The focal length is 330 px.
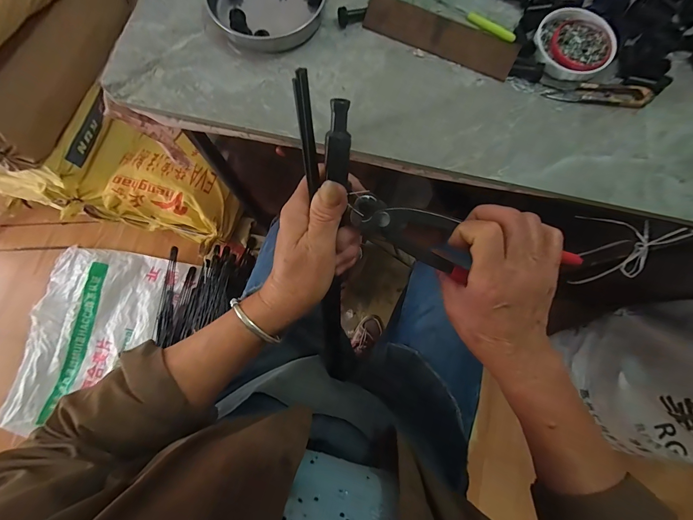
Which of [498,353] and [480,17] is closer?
[498,353]

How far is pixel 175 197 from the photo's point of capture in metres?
0.955

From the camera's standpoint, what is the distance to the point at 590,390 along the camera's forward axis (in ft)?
2.720

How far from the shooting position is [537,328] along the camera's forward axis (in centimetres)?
25.3

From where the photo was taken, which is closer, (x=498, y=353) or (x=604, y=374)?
(x=498, y=353)

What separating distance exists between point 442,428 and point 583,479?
0.205 meters

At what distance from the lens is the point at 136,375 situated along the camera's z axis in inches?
10.27

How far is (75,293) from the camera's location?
3.658ft

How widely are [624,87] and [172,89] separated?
0.530 meters

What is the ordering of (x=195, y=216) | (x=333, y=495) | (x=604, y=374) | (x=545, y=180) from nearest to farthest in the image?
(x=333, y=495) < (x=545, y=180) < (x=604, y=374) < (x=195, y=216)

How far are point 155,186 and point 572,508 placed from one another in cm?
108.8

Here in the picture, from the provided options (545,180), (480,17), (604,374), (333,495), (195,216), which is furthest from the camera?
(195,216)

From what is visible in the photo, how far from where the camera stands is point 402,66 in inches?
15.47

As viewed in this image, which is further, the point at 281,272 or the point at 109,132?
the point at 109,132

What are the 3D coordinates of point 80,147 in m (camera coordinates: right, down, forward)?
(-0.778, -0.329, 0.957)

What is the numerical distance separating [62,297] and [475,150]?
135.4 centimetres

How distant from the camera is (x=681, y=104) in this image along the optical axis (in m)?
0.384

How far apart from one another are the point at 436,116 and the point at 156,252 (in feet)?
3.599

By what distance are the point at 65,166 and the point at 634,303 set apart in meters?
1.648

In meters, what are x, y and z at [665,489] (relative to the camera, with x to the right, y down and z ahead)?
(1.120, 0.805, 1.147)

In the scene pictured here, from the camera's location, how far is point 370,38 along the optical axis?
1.315 ft

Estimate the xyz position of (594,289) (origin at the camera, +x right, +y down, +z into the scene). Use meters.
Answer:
(0.775, 0.094, 1.025)

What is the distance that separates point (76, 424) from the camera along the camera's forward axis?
0.237 m
